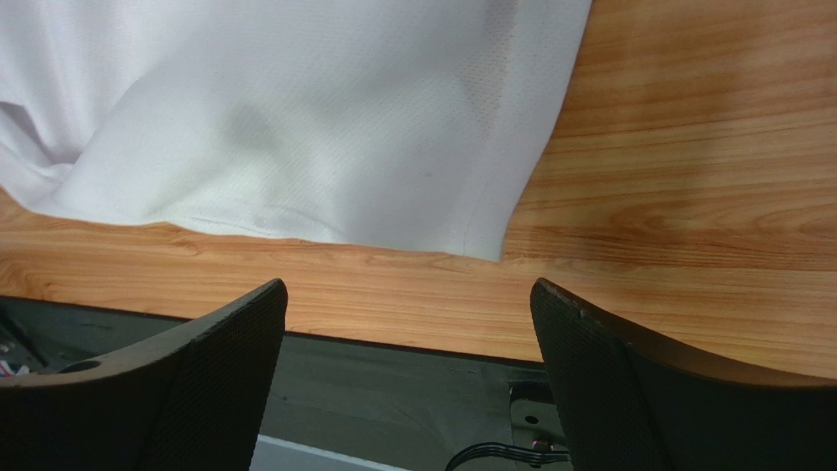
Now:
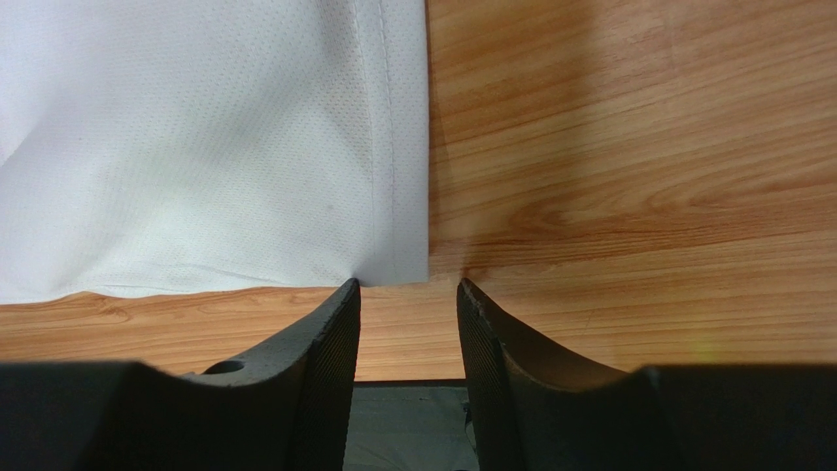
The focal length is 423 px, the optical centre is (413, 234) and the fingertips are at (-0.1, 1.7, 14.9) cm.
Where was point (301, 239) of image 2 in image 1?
[389, 200]
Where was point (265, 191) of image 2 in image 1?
[374, 147]
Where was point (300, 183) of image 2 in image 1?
[411, 145]
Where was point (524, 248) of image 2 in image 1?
[616, 247]
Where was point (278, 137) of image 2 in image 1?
[406, 99]
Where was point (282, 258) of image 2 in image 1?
[372, 219]
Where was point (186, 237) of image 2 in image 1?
[282, 180]
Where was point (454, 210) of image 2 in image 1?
[558, 200]
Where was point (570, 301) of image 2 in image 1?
[646, 302]
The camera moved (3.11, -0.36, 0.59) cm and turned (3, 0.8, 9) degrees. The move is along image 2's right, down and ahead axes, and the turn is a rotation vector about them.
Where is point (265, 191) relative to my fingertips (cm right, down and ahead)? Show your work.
In image 1: (374, 147)
Lens distortion: small
Corrected for the turn = (374, 147) rotated by (-3, -0.8, -9) degrees = (357, 177)
Parallax in x = 357 - 265 = 92 px
Pixels from centre = 357 - 413 = -56 px
Depth = (focal length · move right - pixels from centre · move ahead) / parallax = (423 · 3.11 - (-56) · 0.59) / 92 = (1315.53 - (-33.04)) / 92 = 1348.57 / 92 = 14.7 cm
Right of the camera = (x - centre x) · depth / focal length = (265 - 413) · 14.7 / 423 = -5.1 cm
Down from the camera = (y - centre y) · depth / focal length = (191 - 234) · 14.7 / 423 = -1.5 cm
From the fingertips = (right, down, depth) - fingertips = (-5.1, -1.5, 14.7) - (-0.1, 1.7, 14.9) = (-5.0, -3.2, -0.2) cm
Between the fingers? no
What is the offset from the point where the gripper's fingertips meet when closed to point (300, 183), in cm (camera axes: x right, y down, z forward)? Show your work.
In image 1: (411, 145)
Lens distortion: small
Corrected for the turn = (411, 145) rotated by (-3, -0.8, -9) degrees = (393, 170)
Parallax in x = 393 - 300 = 93 px
Pixels from centre = 393 - 413 = -20 px
Depth = (focal length · move right - pixels from centre · move ahead) / parallax = (423 · 3.11 - (-20) · 0.59) / 93 = (1315.53 - (-11.8)) / 93 = 1327.33 / 93 = 14.3 cm
Right of the camera = (x - centre x) · depth / focal length = (300 - 413) · 14.3 / 423 = -3.8 cm
Down from the camera = (y - centre y) · depth / focal length = (183 - 234) · 14.3 / 423 = -1.7 cm
From the fingertips = (right, down, depth) - fingertips = (-3.8, -1.7, 14.3) - (-0.1, 1.7, 14.9) = (-3.7, -3.4, -0.6) cm
Between the fingers? no
